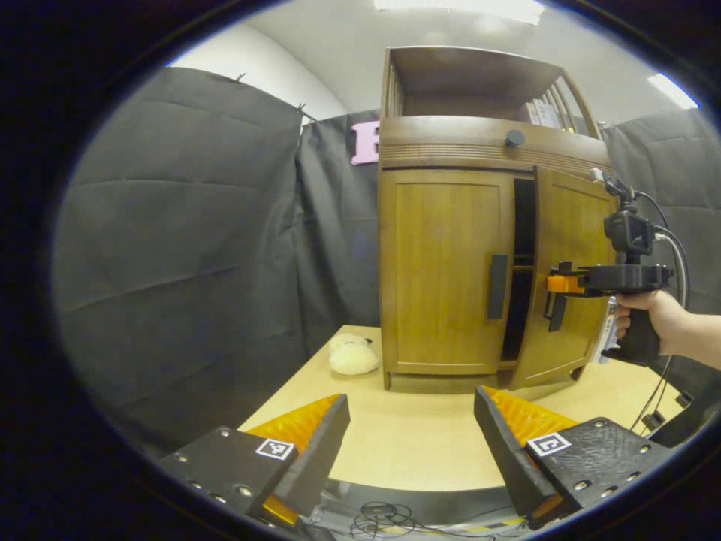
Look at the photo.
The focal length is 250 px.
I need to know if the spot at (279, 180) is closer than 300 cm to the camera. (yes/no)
yes
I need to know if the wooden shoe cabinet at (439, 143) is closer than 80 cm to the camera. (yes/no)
yes
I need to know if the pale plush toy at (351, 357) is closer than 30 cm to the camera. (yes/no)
no
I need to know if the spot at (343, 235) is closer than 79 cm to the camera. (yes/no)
no
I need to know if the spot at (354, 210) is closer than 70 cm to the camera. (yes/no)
no
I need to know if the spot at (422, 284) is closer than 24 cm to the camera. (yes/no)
no
